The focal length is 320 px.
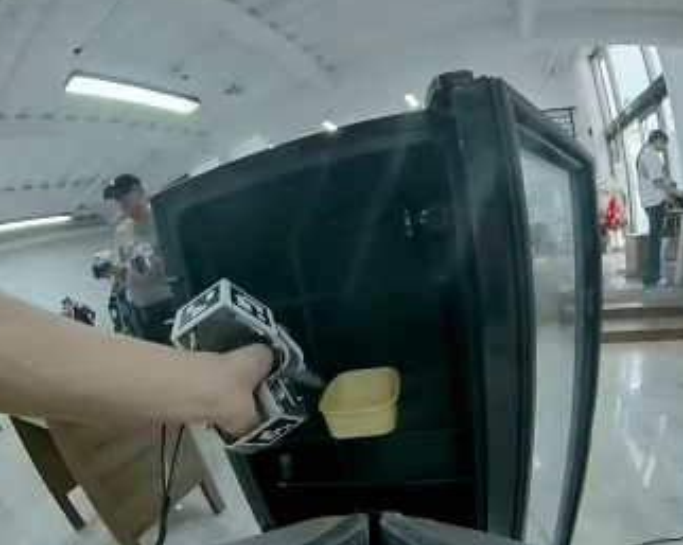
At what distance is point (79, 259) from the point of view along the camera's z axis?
180.29 inches

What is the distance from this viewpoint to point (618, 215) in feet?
15.716

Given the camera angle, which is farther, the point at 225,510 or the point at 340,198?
the point at 225,510

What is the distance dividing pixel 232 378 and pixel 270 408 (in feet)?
0.143

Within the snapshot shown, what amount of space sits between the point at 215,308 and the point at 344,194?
0.190m

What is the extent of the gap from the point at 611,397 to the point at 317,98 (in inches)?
147.11

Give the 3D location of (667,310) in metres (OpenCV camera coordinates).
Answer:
(2.706, 0.135, 1.936)

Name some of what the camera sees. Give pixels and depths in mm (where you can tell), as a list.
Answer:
- fridge (391, 308): 409 mm
- container (359, 403)

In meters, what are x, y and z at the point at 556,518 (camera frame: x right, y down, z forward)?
(0.501, 0.542, 0.495)

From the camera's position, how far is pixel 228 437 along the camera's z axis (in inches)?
10.35

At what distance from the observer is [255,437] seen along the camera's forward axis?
0.265m

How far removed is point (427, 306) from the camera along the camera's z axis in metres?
0.395

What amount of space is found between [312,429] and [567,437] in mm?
499

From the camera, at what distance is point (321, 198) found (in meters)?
0.382

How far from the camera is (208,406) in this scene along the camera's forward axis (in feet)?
0.793

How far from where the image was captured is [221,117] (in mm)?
3696

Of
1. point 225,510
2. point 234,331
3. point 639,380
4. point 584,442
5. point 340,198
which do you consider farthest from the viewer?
point 639,380

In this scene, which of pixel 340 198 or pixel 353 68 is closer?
pixel 340 198
